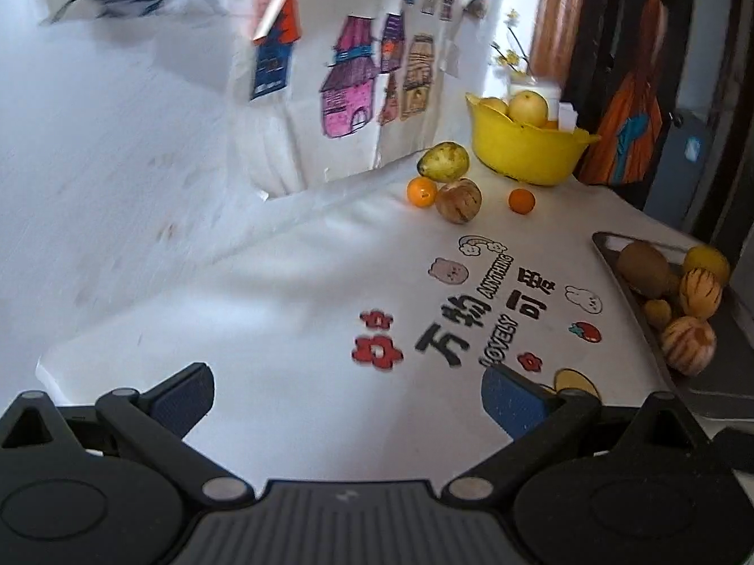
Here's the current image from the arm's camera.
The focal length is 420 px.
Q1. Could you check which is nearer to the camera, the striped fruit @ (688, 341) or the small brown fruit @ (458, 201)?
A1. The striped fruit sits closer.

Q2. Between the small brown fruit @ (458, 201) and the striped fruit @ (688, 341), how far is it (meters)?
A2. Best guess: 0.256 m.

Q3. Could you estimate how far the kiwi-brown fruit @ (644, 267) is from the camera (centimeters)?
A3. It's roughly 34.1 cm from the lens.

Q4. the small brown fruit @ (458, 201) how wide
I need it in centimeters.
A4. Approximately 4.8 cm.

